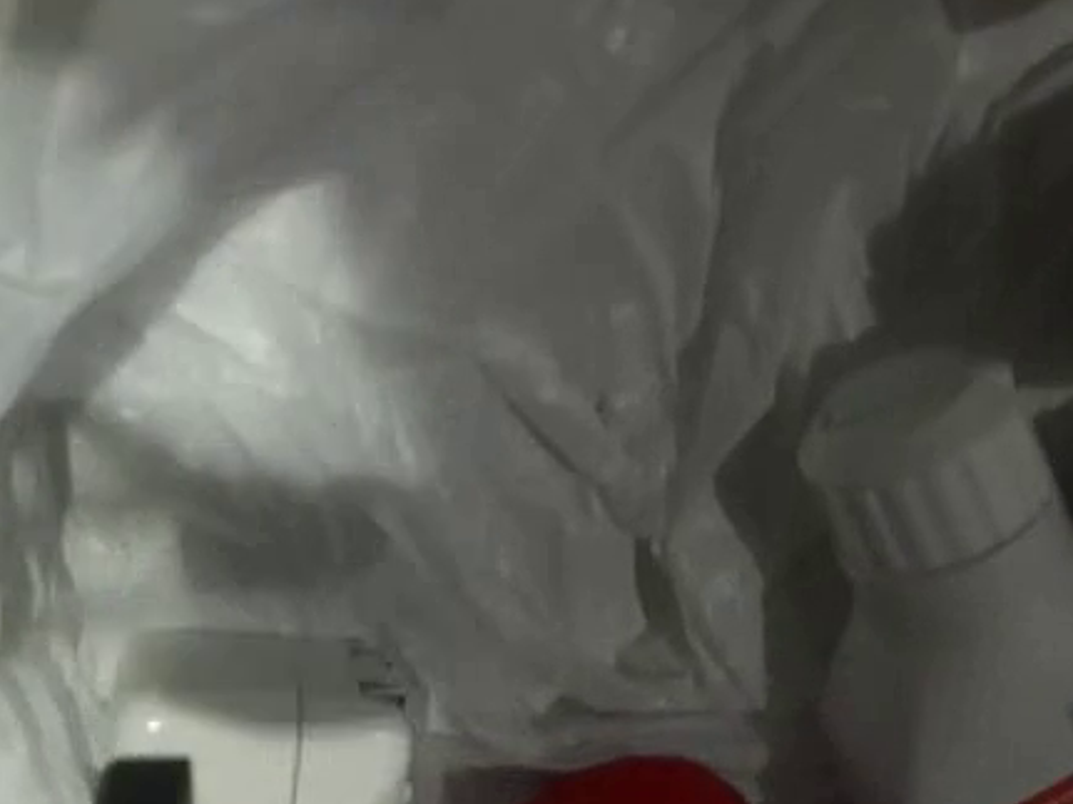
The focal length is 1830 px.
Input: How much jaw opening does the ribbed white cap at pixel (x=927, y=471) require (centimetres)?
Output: ~3.1 cm
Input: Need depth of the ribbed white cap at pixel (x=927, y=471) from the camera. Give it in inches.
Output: ~10.2 in
